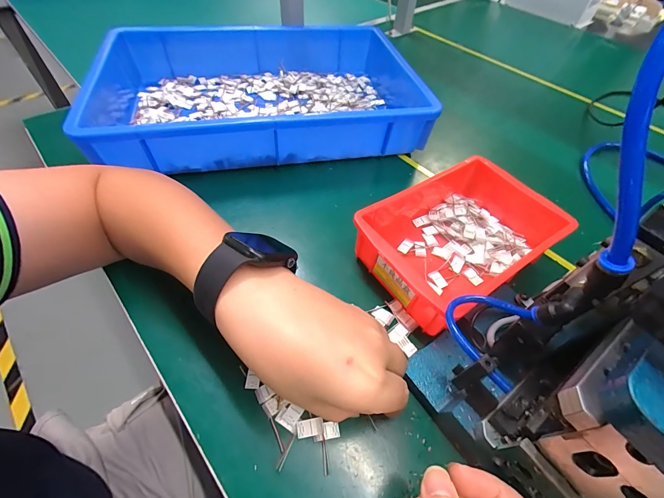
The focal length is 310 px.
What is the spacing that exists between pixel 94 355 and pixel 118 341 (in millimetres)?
76

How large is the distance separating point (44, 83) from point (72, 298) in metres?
0.648

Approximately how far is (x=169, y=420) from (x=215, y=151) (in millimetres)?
359

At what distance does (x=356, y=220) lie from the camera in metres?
0.303

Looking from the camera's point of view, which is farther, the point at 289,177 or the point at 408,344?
the point at 289,177

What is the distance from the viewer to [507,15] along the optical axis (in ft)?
3.226

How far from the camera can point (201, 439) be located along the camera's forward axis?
0.235 m

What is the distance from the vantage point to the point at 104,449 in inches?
15.55

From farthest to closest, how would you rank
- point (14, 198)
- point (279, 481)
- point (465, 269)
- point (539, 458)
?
point (465, 269), point (14, 198), point (279, 481), point (539, 458)

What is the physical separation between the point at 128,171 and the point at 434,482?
1.087 ft

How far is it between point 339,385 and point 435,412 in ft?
0.365

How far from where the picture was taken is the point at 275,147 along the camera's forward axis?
0.393m

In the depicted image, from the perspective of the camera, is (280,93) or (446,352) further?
(280,93)

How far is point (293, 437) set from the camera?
0.237 metres

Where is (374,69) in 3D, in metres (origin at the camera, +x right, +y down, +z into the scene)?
(0.080, -0.339, 0.591)

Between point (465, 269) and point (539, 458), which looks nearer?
point (539, 458)

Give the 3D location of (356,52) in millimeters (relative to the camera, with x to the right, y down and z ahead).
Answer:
(47, -375, 595)

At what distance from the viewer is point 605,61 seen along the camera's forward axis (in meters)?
0.964

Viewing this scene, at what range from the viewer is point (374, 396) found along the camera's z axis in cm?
18.2

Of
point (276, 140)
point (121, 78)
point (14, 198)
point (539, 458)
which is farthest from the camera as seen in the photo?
point (121, 78)

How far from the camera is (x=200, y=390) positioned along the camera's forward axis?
0.257 m

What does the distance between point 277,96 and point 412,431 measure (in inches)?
20.01

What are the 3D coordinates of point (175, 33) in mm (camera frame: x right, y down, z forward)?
(-234, -321, 466)
